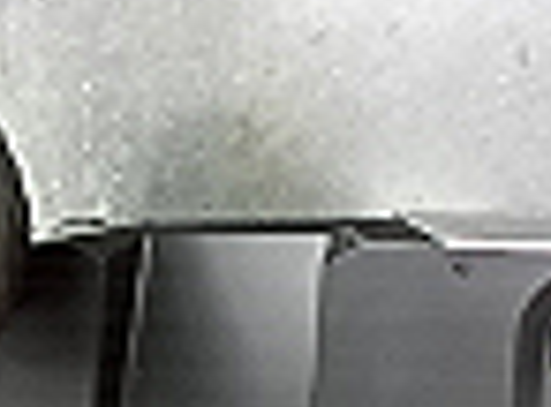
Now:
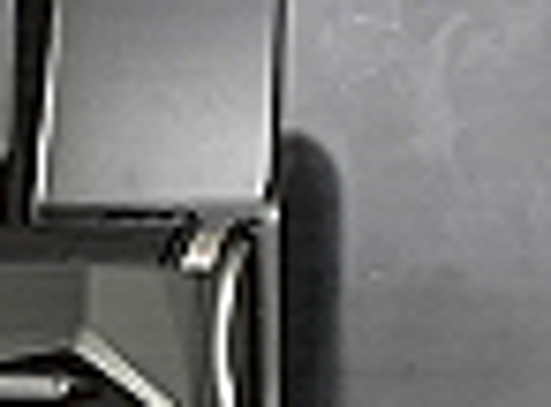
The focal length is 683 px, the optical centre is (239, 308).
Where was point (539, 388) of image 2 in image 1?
out of view
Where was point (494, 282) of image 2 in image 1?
out of view
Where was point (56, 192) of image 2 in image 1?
out of view
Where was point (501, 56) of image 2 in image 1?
out of view
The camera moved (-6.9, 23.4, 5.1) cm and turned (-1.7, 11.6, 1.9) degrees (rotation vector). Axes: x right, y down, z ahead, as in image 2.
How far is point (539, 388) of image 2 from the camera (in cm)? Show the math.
Same point in image 1: out of view, so can't triangulate
Depth by eye ≈ 35.6 cm
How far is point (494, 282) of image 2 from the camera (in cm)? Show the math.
Same point in image 1: out of view, so can't triangulate
Depth by eye ≈ 36.3 cm
